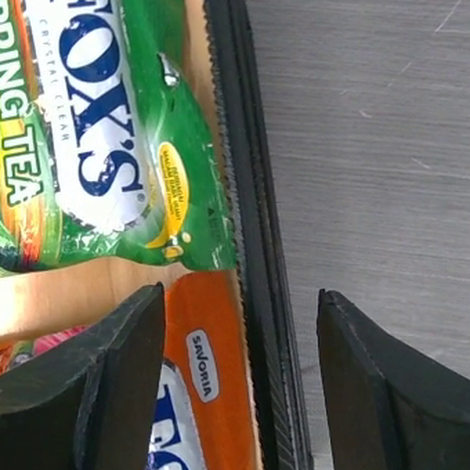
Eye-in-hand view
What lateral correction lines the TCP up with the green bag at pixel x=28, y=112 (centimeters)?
left: 6.8 centimeters
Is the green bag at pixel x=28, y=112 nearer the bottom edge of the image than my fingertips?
no
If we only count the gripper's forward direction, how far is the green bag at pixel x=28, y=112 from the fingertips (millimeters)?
approx. 57 millimeters
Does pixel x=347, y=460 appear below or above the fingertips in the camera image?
below
